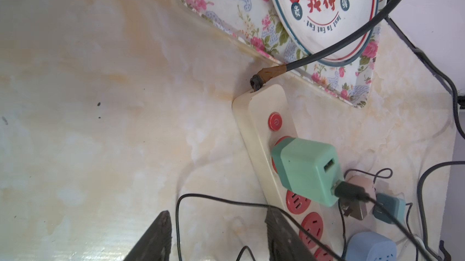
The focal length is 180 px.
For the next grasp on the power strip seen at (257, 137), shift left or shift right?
Right
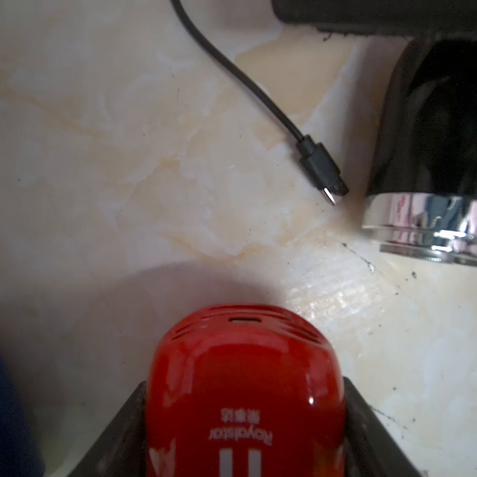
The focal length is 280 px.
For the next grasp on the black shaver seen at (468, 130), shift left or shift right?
Right
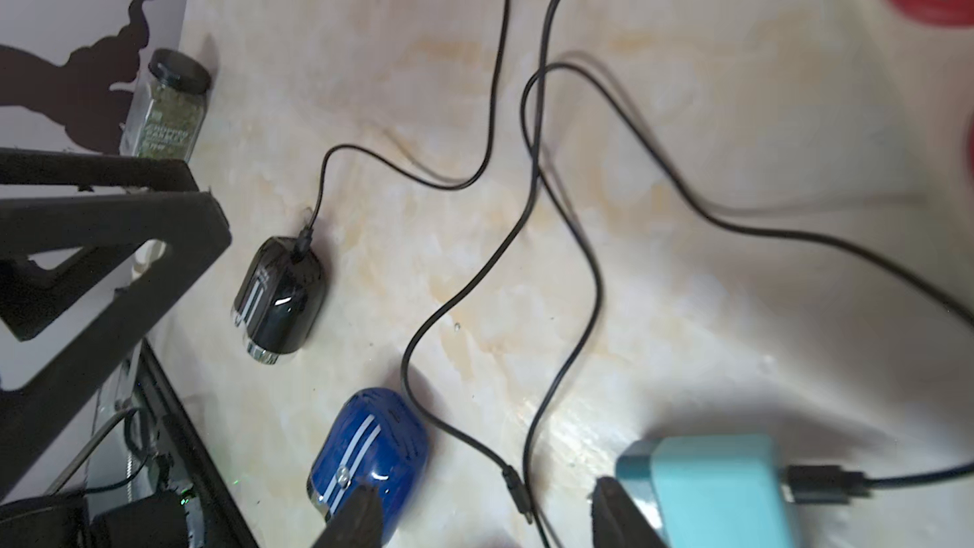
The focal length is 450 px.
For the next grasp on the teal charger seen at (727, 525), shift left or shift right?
Right
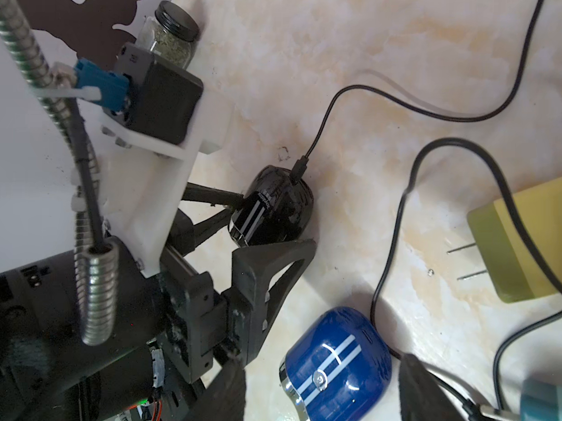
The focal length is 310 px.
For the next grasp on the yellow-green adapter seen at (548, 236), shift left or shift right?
Right
